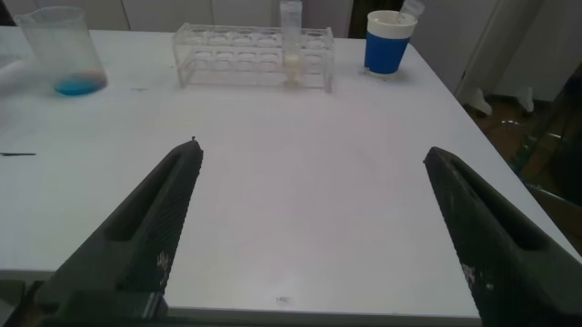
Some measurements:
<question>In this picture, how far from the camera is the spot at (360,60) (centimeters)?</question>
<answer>~55.9 centimeters.</answer>
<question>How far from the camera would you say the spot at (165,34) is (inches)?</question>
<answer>~24.7 inches.</answer>
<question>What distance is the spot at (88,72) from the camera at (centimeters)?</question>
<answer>~43.0 centimeters.</answer>
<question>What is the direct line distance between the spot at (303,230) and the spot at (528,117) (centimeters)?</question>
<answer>~195.0 centimeters.</answer>
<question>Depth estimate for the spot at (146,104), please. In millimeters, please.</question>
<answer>~422 millimeters.</answer>
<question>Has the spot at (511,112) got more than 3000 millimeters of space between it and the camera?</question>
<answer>No.</answer>
